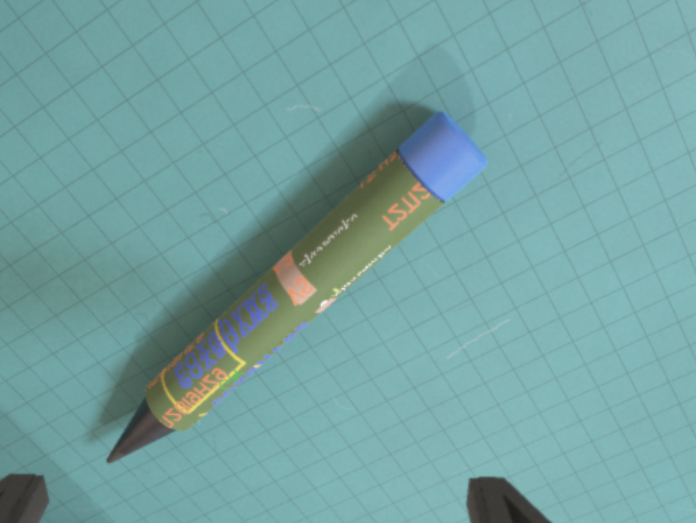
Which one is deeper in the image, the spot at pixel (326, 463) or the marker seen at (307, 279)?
the spot at pixel (326, 463)
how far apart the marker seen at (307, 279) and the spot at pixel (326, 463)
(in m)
0.079 m
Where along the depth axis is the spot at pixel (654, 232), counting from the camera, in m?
0.195 m
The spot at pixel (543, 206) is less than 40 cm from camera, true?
yes
